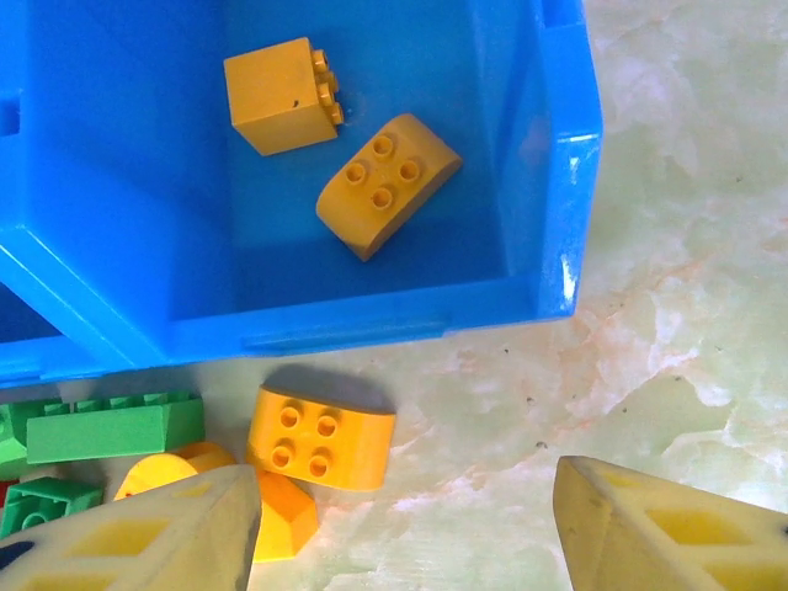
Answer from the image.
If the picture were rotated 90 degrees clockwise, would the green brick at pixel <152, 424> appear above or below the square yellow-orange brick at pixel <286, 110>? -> above
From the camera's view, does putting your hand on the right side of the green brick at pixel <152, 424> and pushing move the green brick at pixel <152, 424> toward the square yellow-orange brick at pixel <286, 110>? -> no
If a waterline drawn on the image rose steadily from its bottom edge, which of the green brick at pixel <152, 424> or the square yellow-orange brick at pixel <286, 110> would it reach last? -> the square yellow-orange brick
